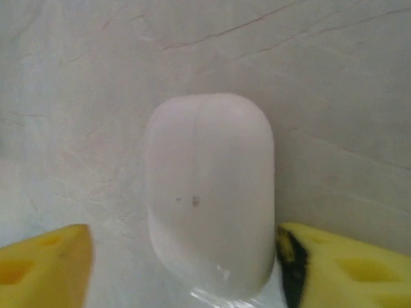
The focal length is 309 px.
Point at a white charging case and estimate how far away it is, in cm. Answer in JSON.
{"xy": [210, 193], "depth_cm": 8.9}
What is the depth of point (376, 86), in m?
0.076
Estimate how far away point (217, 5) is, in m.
0.102
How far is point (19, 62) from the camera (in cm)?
19.2
